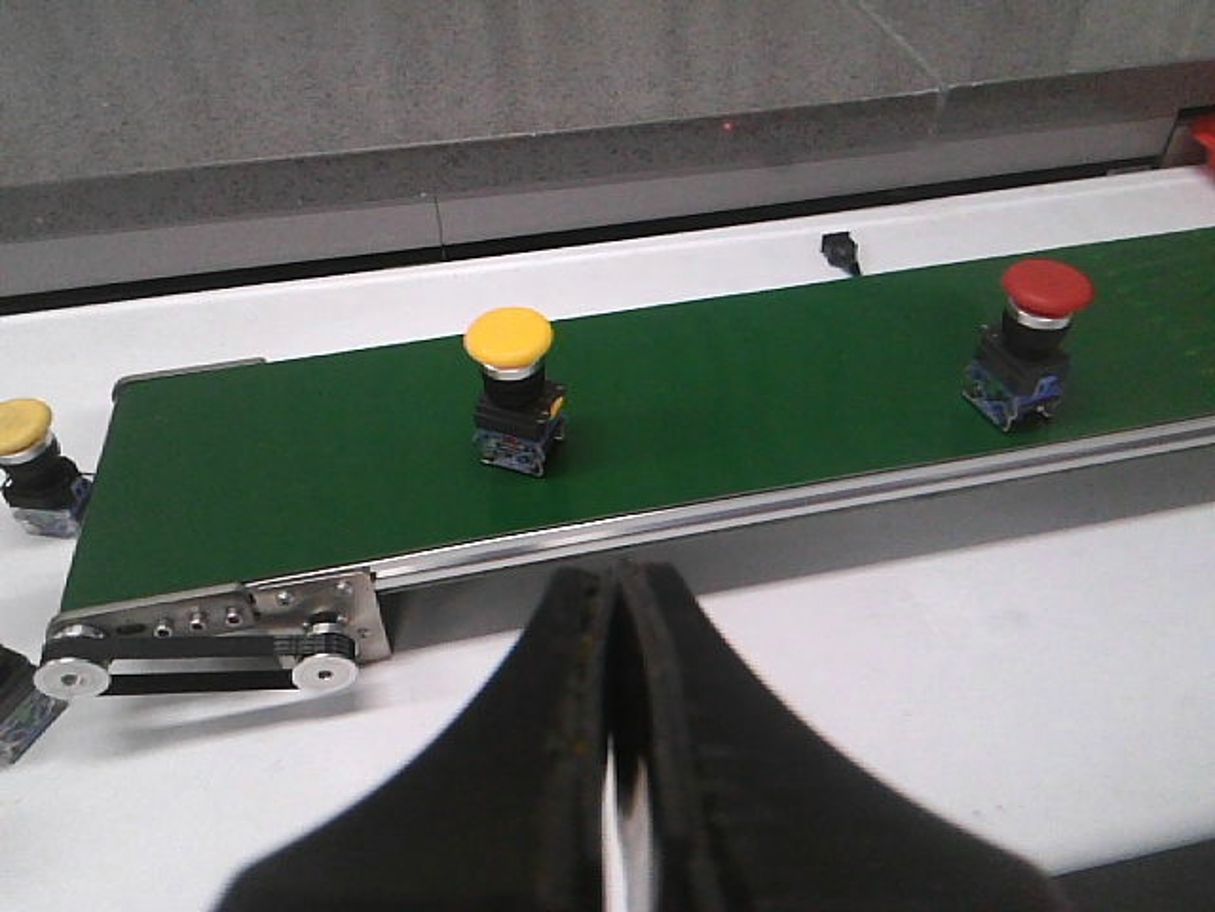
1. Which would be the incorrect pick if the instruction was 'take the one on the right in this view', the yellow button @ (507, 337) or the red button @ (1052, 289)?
the yellow button
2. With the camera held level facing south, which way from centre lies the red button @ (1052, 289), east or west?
west
